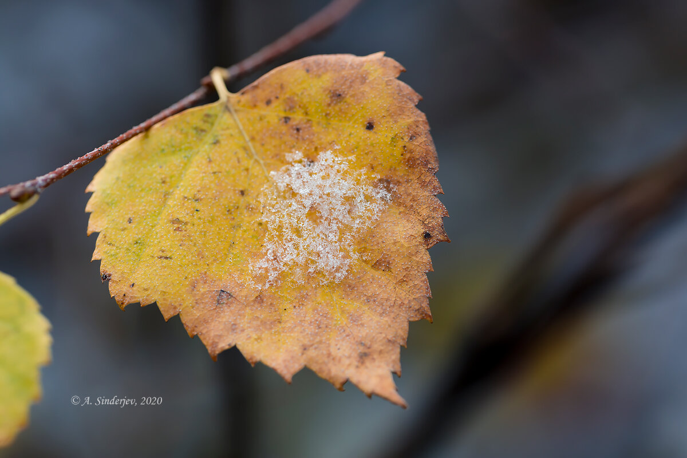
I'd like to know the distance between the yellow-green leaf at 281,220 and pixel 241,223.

Straight line: 0.4 centimeters.

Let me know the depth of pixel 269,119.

It's about 5.3 centimeters away.

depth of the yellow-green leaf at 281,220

Roughly 5.0 centimeters from the viewpoint.

